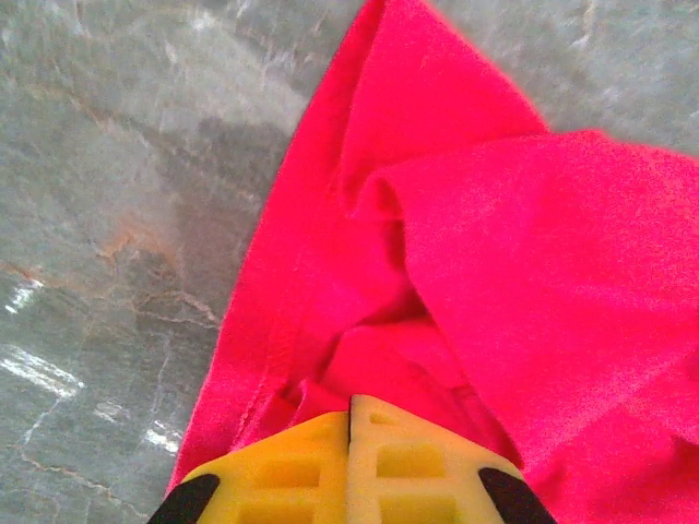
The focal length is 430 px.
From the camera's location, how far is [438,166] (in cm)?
9.6

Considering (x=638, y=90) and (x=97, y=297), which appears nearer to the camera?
(x=97, y=297)

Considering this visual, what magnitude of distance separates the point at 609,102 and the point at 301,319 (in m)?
0.113

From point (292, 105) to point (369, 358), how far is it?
0.069 m

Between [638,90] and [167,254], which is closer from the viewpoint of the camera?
[167,254]

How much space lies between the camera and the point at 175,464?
11.9 cm

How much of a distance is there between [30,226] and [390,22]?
0.322 ft

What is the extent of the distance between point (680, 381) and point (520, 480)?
0.362 ft

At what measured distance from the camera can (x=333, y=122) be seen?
110mm

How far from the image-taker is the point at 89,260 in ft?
0.338

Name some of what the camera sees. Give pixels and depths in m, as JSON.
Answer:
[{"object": "grey marbled stone-look tabletop", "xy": [109, 164], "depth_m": 0.100}]

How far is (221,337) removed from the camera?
112mm

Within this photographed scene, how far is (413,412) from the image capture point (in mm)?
122

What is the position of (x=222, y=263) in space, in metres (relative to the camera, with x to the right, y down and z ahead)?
(-0.032, 0.000, 0.111)

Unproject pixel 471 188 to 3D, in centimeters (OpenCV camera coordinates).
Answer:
(2.9, -1.7, 9.8)

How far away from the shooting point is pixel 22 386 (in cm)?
10.5

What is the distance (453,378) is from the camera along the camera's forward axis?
0.117 metres
